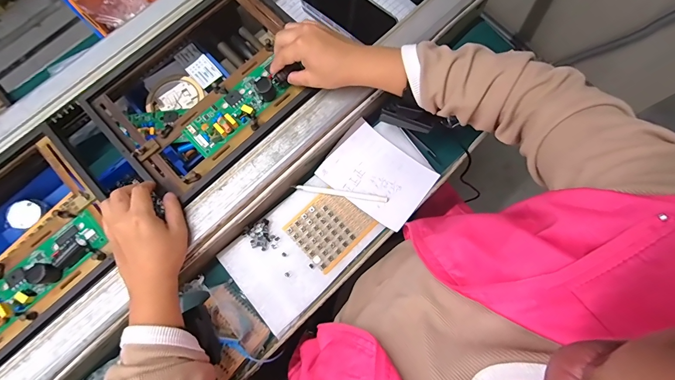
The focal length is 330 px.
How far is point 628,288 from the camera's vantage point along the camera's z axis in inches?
7.06

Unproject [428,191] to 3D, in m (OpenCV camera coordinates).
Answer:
(0.126, 0.003, 0.453)

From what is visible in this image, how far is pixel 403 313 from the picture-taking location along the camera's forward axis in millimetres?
305

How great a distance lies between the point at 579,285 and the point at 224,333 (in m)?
0.39

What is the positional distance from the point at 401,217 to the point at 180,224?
0.28 metres

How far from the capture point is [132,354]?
1.026 ft

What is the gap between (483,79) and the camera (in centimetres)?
35.7

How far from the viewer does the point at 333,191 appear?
46.0cm

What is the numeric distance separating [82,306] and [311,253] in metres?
0.28

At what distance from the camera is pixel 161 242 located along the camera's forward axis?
35.4 centimetres

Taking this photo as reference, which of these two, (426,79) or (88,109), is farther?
(88,109)

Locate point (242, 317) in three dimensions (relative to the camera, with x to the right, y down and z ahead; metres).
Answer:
(-0.122, 0.165, 0.421)

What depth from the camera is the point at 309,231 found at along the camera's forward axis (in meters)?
0.45

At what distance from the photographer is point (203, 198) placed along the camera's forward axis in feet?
1.34

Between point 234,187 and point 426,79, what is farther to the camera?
point 234,187

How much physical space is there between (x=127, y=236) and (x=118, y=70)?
10.92 inches

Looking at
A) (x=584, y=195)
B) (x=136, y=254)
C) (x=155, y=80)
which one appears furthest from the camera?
(x=155, y=80)

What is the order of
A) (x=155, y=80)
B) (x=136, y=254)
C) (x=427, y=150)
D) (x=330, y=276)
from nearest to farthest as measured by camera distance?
(x=136, y=254)
(x=330, y=276)
(x=427, y=150)
(x=155, y=80)

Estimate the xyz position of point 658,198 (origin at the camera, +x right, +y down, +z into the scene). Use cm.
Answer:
(19.7, 0.6, 20.0)

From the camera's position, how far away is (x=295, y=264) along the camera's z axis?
1.448 feet

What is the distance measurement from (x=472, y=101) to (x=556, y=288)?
0.743 ft

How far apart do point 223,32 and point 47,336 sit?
0.51 m

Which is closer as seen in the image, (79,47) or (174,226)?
(174,226)
